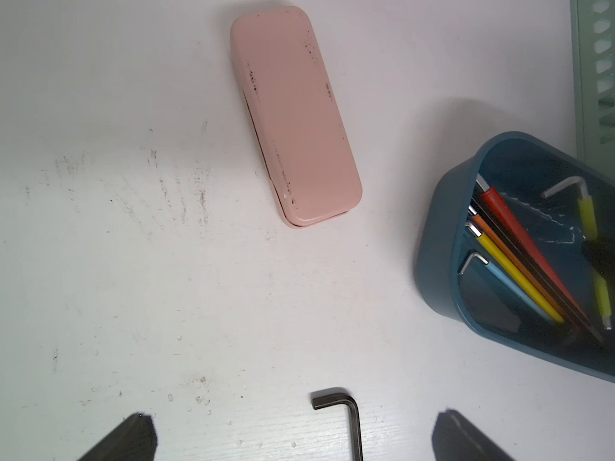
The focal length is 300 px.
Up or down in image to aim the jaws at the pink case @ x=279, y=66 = up
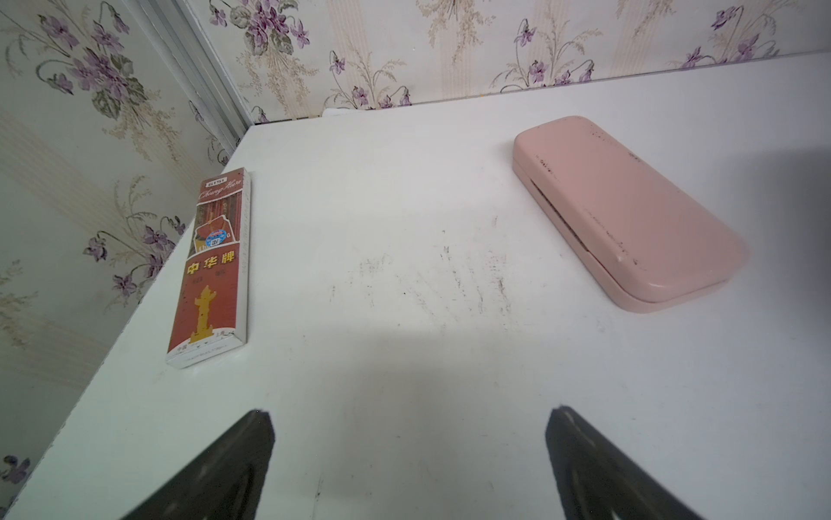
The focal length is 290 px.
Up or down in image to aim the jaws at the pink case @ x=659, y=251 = up
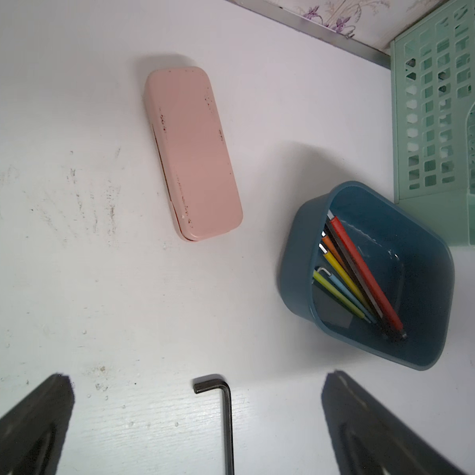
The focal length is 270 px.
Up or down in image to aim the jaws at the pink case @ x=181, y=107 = up
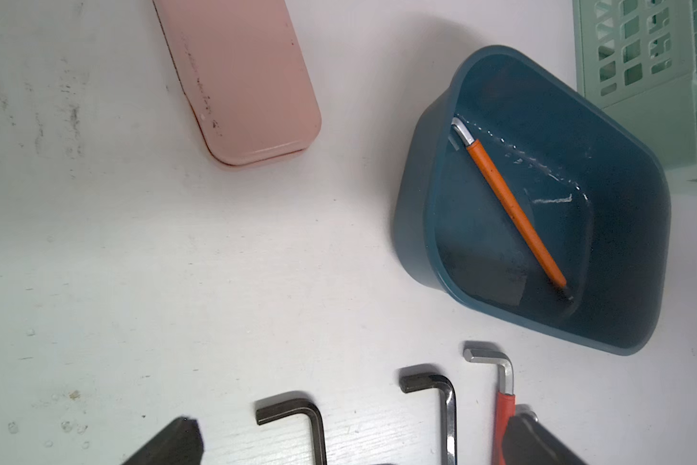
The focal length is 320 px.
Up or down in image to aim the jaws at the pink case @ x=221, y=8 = up
